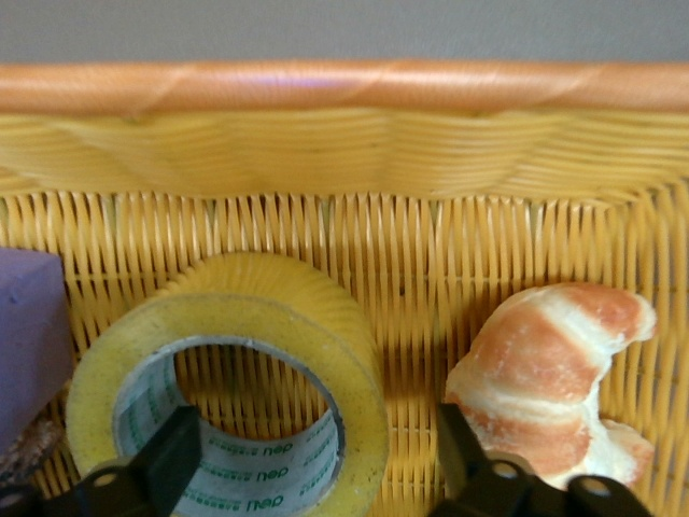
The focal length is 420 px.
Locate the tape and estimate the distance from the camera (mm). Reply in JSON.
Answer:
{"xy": [231, 323], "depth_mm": 130}

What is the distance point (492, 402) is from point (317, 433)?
3.13 inches

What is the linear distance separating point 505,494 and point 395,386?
96 millimetres

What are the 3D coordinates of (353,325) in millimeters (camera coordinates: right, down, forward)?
(2, 24, 153)

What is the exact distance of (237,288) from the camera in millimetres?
134

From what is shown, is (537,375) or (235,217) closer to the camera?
(537,375)

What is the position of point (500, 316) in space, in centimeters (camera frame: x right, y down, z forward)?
(5.8, 2.1, 15.8)

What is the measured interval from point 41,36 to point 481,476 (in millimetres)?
211

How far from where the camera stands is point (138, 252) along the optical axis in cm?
17.2

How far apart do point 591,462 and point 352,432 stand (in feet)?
0.299

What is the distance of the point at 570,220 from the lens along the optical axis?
17.0 cm

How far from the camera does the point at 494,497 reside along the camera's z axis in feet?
0.309

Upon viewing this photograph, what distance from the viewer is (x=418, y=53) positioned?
16.1 centimetres

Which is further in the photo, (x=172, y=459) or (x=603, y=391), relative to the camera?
(x=603, y=391)

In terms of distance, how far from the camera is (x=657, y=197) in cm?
15.2

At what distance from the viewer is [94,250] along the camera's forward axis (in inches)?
6.72

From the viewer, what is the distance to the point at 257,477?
0.178 m

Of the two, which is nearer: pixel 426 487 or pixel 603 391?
pixel 603 391

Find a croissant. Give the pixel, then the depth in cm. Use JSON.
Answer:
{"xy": [549, 366], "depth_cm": 14.4}
